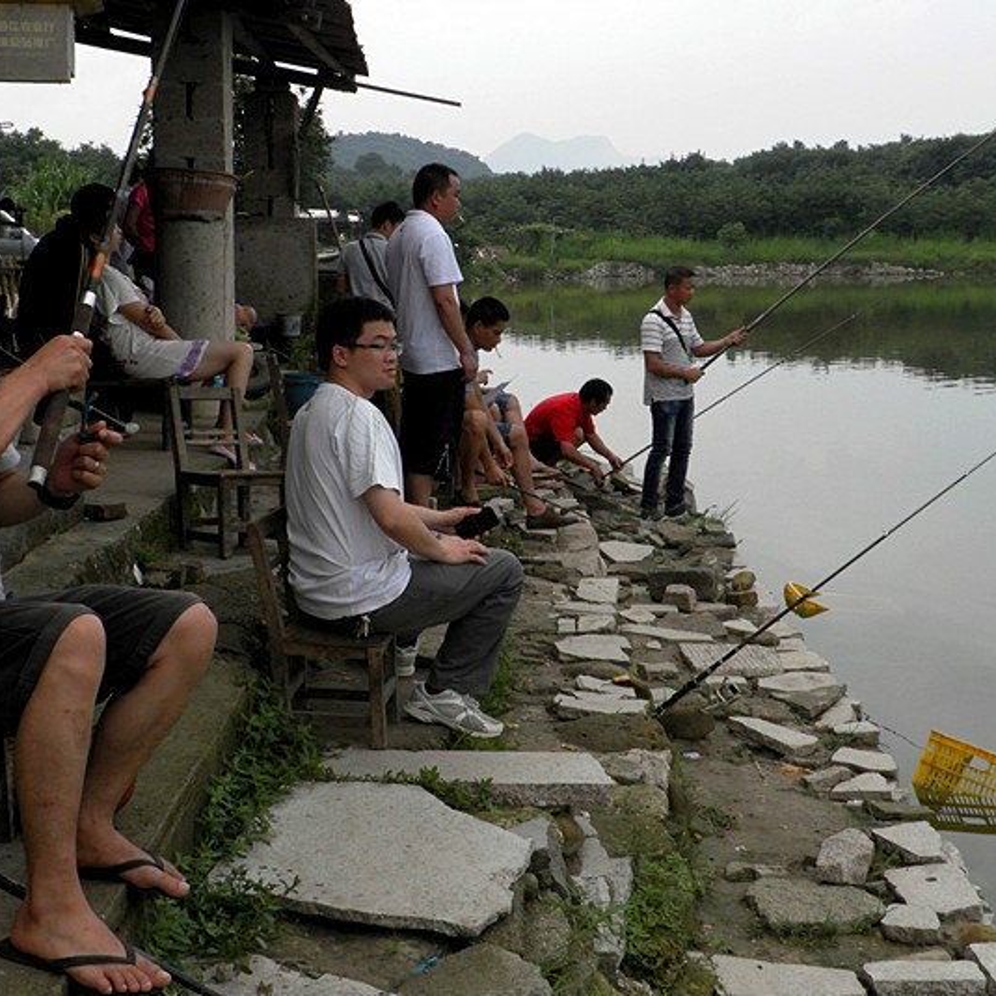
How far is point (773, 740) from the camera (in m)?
6.605
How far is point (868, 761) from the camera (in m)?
6.398
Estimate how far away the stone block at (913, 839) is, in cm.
544.3
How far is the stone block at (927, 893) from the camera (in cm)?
509.0
